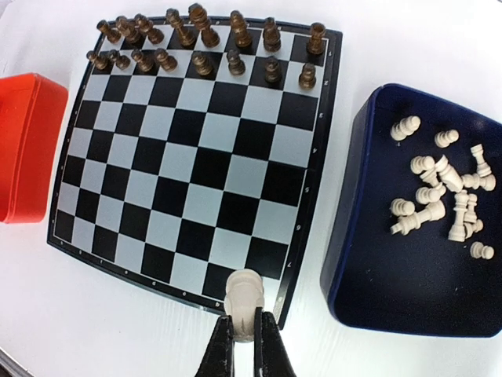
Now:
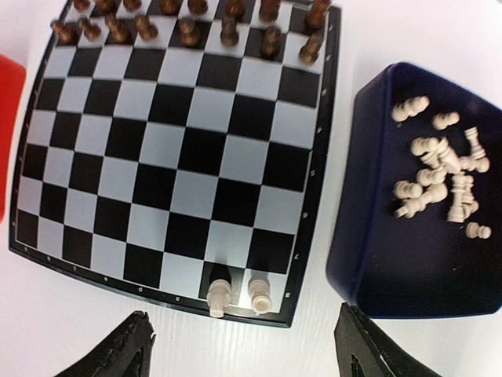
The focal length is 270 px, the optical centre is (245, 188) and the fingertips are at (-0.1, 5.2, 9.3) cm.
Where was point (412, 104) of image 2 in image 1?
[405, 124]
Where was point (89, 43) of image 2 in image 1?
[120, 71]
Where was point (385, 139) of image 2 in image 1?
[367, 158]
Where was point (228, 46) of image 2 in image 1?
[236, 75]
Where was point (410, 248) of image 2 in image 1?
[405, 265]
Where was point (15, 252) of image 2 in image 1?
[52, 245]
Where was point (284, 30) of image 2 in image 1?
[286, 57]
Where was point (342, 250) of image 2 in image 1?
[329, 262]
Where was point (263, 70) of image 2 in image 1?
[266, 96]
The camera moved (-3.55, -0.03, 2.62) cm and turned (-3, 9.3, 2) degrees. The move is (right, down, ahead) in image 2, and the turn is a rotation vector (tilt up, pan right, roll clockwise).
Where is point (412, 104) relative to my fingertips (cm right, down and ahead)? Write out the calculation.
Same point in image 1: (405, 124)
Lens distortion: too large to triangulate
Depth ≈ 17.8 cm
Right of the camera ≈ 13.2 cm
Down from the camera ≈ -6.6 cm
From the fingertips = (right, down, depth) − fingertips = (13.2, -6.6, 17.8) − (-0.1, 5.2, 9.3) = (13.3, -11.8, 8.5) cm
Between the fingers? no
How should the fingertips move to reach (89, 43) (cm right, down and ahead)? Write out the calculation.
Same point in image 1: (120, 71)
Lens distortion: too large to triangulate
Depth ≈ 19.4 cm
Right of the camera ≈ -14.3 cm
Down from the camera ≈ -13.3 cm
From the fingertips = (right, down, depth) − fingertips = (-14.3, -13.3, 19.4) − (-0.1, 5.2, 9.3) = (-14.2, -18.5, 10.1) cm
Between the fingers? no
